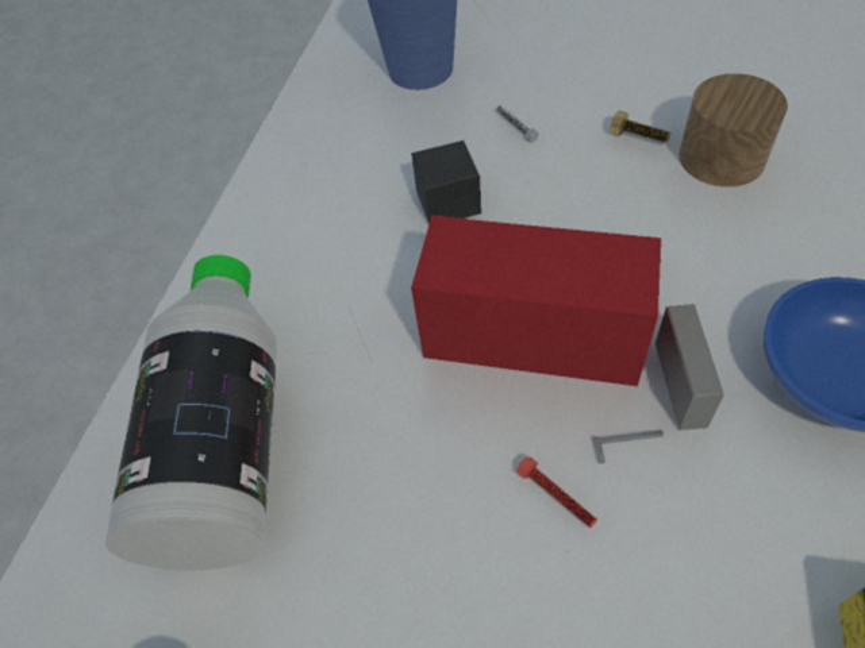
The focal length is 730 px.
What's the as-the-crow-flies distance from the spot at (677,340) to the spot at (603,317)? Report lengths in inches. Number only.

1.7

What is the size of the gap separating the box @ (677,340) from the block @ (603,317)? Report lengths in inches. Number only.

0.3

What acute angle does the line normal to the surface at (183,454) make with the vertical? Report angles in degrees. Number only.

12

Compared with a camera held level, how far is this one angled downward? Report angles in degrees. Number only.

54

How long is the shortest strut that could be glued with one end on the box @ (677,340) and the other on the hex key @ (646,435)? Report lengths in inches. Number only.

0.3

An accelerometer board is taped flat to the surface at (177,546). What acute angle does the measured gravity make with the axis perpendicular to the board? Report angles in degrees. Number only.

90

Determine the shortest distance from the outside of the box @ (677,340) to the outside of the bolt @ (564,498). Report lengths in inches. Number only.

2.5

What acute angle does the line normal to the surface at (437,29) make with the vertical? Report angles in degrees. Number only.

83

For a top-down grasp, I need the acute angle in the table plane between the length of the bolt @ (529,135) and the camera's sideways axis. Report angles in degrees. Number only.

57

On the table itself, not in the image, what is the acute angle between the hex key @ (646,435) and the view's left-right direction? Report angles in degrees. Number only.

5

